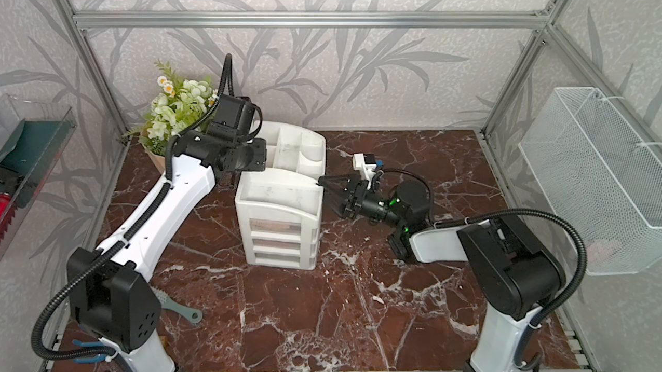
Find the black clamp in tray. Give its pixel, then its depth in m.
(9, 179), 0.666 m
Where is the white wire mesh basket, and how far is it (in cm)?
(631, 200), 61.8 cm
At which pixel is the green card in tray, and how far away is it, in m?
(35, 144), 0.777 m
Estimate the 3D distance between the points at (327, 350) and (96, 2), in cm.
98.1
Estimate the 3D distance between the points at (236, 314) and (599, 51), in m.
0.996
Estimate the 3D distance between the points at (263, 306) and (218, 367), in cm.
15.2
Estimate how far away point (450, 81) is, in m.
1.143
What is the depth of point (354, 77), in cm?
112.6
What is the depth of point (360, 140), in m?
1.215
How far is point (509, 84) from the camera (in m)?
1.115
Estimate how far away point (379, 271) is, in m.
0.933
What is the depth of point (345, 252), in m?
0.965
